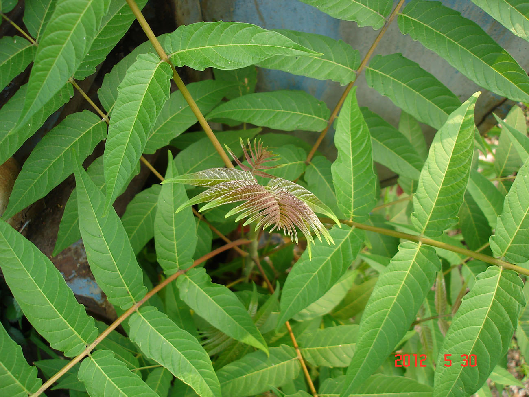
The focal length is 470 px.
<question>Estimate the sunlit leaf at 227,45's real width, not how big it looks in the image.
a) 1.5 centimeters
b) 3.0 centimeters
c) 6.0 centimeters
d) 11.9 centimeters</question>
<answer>b)</answer>
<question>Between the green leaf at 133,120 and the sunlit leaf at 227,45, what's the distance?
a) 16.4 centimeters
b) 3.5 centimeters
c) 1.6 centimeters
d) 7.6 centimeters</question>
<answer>d)</answer>
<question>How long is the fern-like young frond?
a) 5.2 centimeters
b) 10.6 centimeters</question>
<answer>b)</answer>
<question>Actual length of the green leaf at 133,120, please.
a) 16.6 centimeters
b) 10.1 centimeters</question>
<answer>b)</answer>
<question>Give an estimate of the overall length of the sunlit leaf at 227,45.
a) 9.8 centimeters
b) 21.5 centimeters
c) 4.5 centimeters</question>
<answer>a)</answer>
